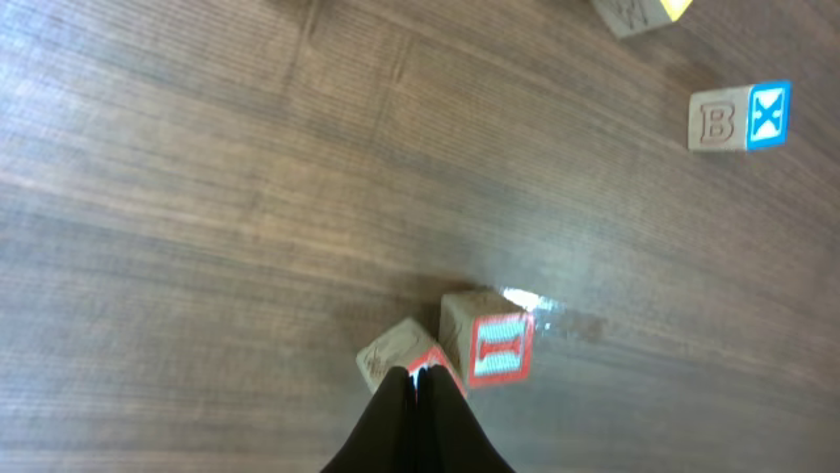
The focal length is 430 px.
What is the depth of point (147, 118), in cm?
14.2
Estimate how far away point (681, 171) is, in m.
0.236
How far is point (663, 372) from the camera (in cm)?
26.0
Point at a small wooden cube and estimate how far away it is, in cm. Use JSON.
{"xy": [739, 116], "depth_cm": 20.5}
